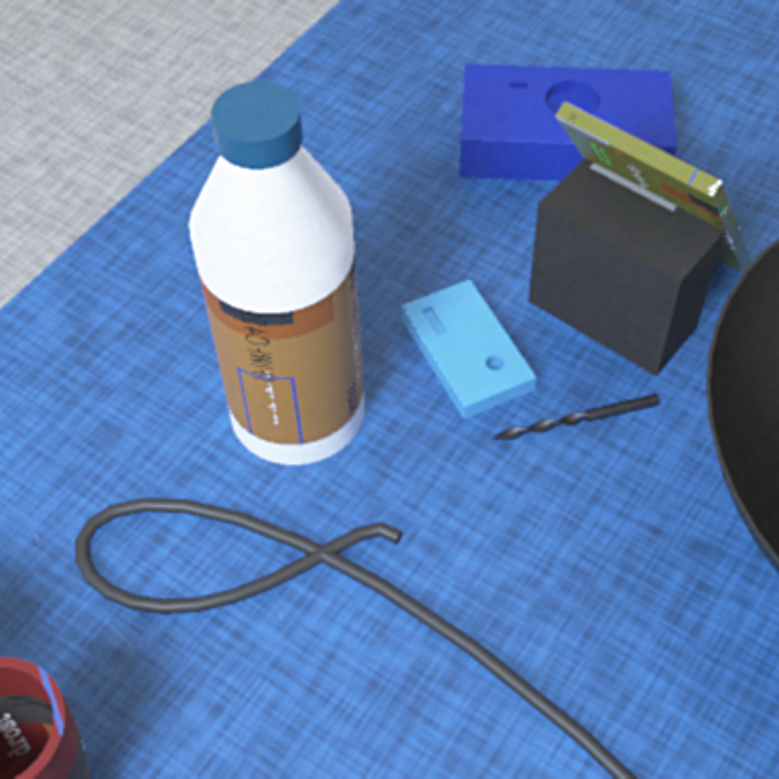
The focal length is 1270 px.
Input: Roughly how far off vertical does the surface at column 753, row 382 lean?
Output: Approx. 36°.
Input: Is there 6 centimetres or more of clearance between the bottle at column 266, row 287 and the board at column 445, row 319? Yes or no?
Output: No.
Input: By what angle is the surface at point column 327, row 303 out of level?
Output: Approx. 90°.
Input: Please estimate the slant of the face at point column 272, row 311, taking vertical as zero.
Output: Approx. 0°.
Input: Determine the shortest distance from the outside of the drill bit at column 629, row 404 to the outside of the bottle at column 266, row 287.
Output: Approx. 6 centimetres.
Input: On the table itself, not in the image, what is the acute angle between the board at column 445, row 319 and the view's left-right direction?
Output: Approx. 65°.
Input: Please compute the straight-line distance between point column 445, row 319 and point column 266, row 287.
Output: Approx. 15 centimetres.
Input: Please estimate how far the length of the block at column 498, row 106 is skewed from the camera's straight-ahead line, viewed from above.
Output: Approx. 84°.
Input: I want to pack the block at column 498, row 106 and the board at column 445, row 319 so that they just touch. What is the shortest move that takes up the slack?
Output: Approx. 8 centimetres.
